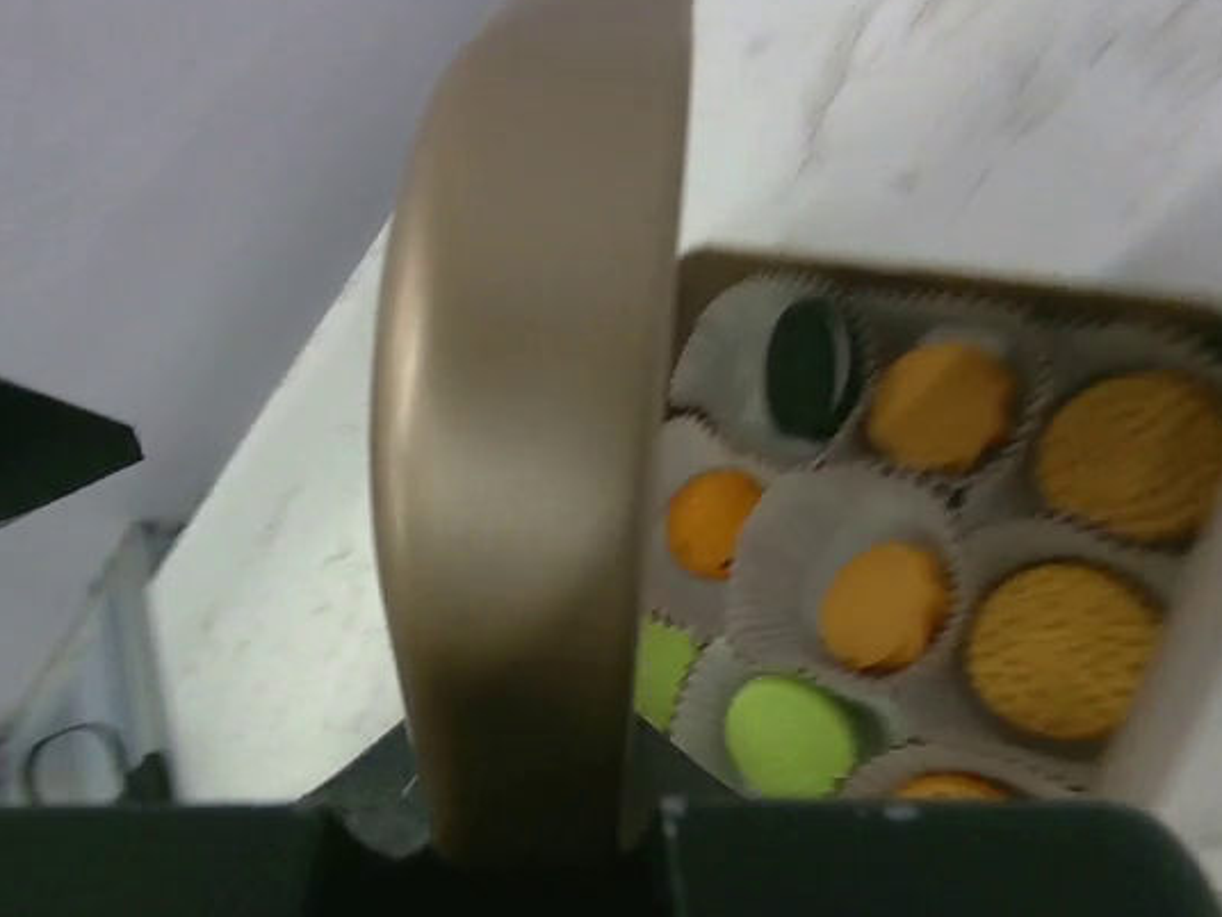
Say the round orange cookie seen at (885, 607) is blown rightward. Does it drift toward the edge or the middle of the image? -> The edge.
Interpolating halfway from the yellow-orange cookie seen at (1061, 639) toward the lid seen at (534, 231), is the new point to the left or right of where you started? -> Left.
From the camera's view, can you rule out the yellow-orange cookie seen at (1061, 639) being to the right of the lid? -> No.
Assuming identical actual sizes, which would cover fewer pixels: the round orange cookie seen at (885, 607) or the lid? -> The round orange cookie.
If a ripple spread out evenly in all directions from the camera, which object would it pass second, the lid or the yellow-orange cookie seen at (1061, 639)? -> The yellow-orange cookie.
